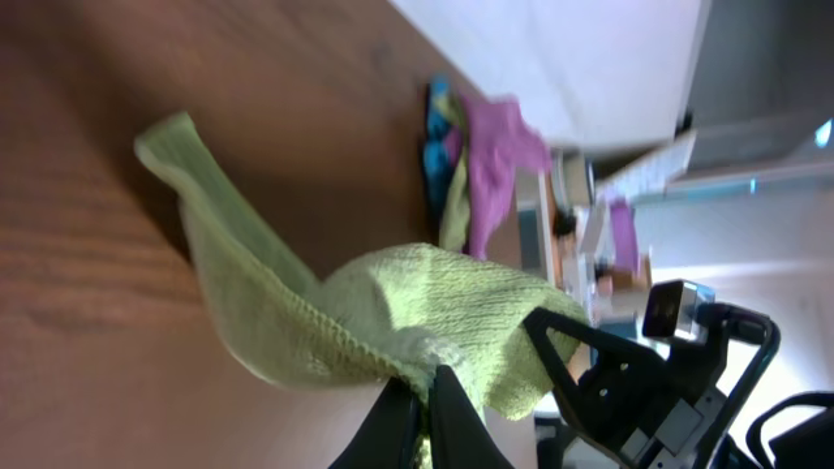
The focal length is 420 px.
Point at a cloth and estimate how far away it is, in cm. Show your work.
Location: (418, 308)
Edges: (185, 228), (543, 395)
Apparent size = √((543 − 185)² + (395 − 228)²) = 395 px
Physical size ≈ 24.6 cm
Depth = focal length × physical size ÷ apparent size = 420 × 24.6 ÷ 395 = 26.2 cm
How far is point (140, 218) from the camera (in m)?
0.231
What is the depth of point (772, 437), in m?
0.243
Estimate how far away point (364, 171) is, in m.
0.429
